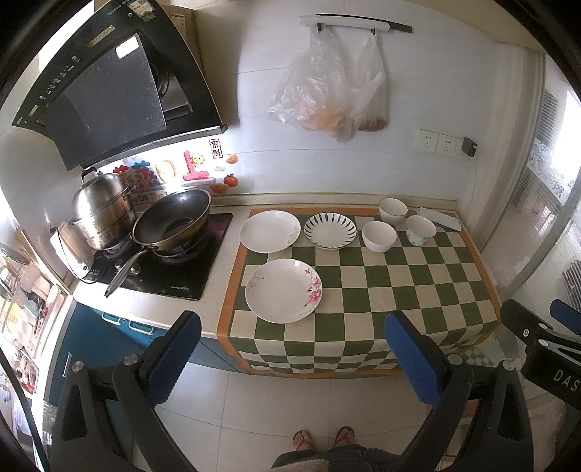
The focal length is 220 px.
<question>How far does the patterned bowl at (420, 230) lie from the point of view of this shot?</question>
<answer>~705 millimeters</answer>
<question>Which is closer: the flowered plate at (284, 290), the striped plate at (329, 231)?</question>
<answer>the flowered plate</answer>
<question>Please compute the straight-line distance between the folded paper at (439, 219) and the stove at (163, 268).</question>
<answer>~1082 millimeters</answer>
